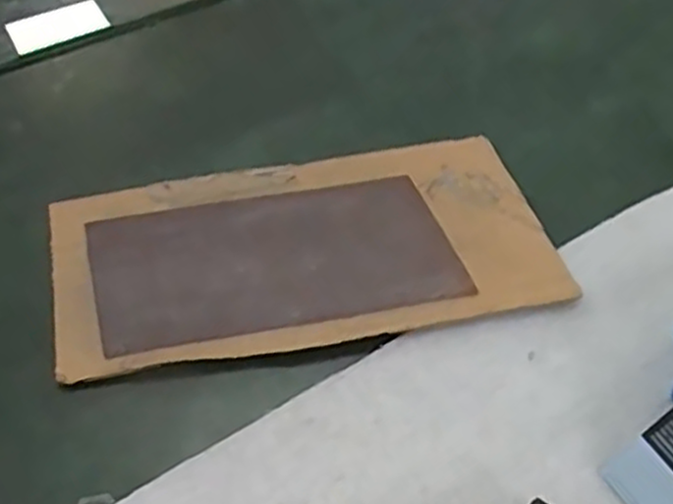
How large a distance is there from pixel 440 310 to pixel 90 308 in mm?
187

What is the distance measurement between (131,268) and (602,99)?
343mm

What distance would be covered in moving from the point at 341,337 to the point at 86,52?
301mm

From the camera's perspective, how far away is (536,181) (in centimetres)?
47.7

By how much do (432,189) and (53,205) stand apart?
0.228m

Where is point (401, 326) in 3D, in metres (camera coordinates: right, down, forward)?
(0.034, 0.039, 0.397)

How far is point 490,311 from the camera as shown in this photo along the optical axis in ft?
1.328

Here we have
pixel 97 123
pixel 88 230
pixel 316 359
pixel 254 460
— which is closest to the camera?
pixel 254 460

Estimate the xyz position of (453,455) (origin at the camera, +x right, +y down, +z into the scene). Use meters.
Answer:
(0.055, 0.097, 0.358)

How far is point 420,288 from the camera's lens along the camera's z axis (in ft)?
1.354

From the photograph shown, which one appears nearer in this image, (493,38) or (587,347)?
(587,347)

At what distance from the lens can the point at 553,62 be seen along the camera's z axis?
1.840ft

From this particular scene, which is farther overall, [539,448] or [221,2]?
[221,2]

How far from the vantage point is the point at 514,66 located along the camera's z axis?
0.555 m

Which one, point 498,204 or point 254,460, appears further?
point 498,204

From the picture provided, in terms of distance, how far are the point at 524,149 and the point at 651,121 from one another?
0.094 m

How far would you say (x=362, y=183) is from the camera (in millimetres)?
467

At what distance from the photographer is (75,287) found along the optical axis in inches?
15.65

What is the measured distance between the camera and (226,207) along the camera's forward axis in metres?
0.440

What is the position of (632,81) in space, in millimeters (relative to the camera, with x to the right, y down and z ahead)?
(206, -120, 553)

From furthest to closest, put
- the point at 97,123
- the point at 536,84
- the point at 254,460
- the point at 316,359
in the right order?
the point at 536,84 > the point at 97,123 > the point at 316,359 > the point at 254,460

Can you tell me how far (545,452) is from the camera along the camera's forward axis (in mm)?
359

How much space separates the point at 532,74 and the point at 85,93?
1.029 feet
